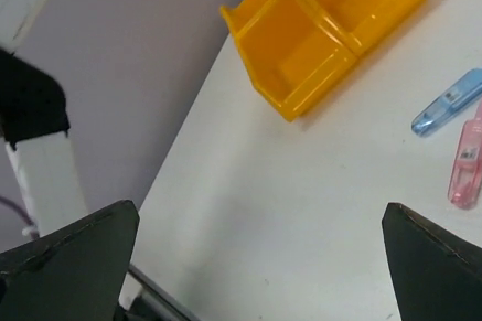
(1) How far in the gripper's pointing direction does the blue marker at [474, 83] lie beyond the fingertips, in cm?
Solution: approximately 24.3 cm
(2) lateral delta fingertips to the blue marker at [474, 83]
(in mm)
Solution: right: 198 mm
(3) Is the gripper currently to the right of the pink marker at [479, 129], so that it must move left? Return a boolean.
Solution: false
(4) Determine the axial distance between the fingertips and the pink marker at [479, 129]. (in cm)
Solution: approximately 19.1 cm
